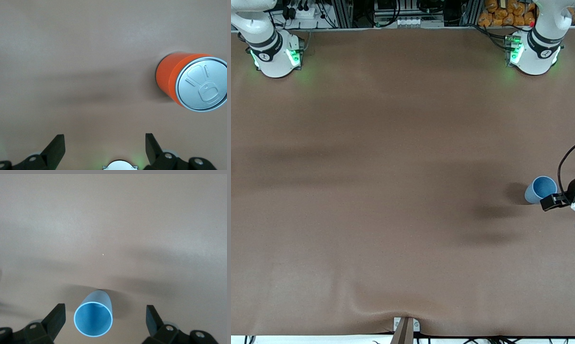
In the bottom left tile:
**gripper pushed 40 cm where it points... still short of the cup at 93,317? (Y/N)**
N.

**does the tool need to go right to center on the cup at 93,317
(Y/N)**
N.

